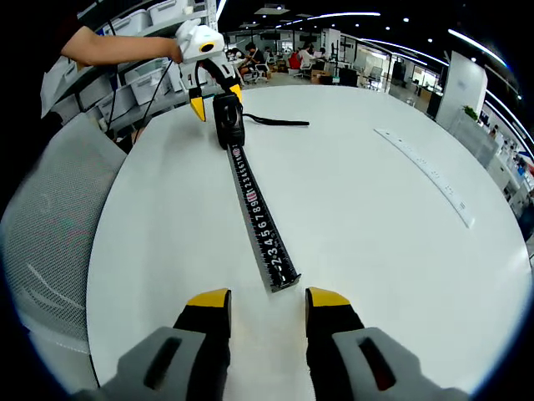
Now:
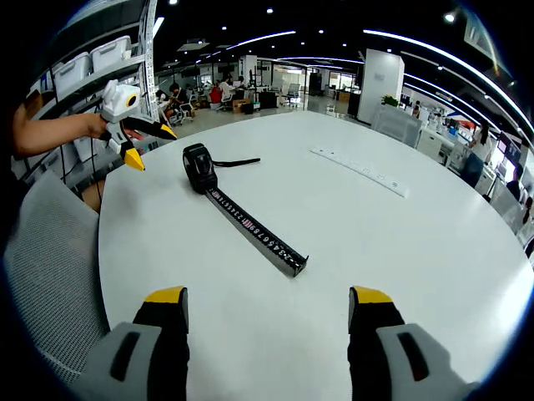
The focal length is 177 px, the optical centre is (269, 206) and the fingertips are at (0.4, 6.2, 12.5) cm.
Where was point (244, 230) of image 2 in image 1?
[243, 203]
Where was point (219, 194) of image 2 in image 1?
[239, 152]
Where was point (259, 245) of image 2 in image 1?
[251, 229]
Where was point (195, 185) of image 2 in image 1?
[219, 137]
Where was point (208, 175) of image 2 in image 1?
[233, 129]
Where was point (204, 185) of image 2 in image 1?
[229, 140]
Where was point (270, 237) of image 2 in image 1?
[268, 224]
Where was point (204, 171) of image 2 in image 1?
[227, 123]
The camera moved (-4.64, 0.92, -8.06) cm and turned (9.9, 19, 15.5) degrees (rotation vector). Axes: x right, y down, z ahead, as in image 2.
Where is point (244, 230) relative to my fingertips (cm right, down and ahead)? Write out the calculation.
Match in image 1: (243, 203)
Lens distortion: small
Without the rotation = (243, 203) rotated by (-9.9, -19, -15.5) degrees = (182, 252)
Parallax in x = 182 - 244 = -62 px
Pixels from centre = 182 - 269 = -87 px
Depth = (focal length × move right - pixels from centre × move ahead) / parallax = (177 × (-4.64) - (-87) × (-8.06)) / (-62) = (-821.28 - 701.22) / (-62) = -1522.5 / (-62) = 24.6 cm
Right of the camera = (x - centre x) × depth / focal length = (244 - 269) × 24.6 / 177 = -3.5 cm
Down from the camera = (y - centre y) × depth / focal length = (230 - 206) × 24.6 / 177 = 3.3 cm
From the fingertips = (right, down, depth) - fingertips = (-3.5, 3.3, 24.6) - (0.4, 6.2, 12.5) = (-3.9, -2.9, 12.1) cm
If I closed now, would that point be between the fingertips? no
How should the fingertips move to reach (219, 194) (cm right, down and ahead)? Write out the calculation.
Match in image 1: (239, 152)
Lens distortion: small
Without the rotation = (239, 152) rotated by (-9.9, -19, -15.5) degrees = (164, 198)
Parallax in x = 164 - 219 = -55 px
Pixels from centre = 164 - 269 = -105 px
Depth = (focal length × move right - pixels from centre × move ahead) / parallax = (177 × (-4.64) - (-105) × (-8.06)) / (-55) = (-821.28 - 846.3) / (-55) = -1667.58 / (-55) = 30.3 cm
Right of the camera ≈ -9.0 cm
Down from the camera ≈ -2.1 cm
From the fingertips = (right, down, depth) - fingertips = (-9.0, -2.1, 30.3) - (0.4, 6.2, 12.5) = (-9.4, -8.3, 17.8) cm
If I closed now, would that point be between the fingertips? no
